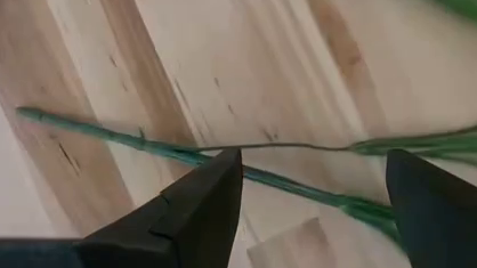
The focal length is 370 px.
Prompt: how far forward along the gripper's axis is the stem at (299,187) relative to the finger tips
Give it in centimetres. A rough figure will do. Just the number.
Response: 7

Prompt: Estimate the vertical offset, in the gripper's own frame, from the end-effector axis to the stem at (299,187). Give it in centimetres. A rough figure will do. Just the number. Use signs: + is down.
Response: 5

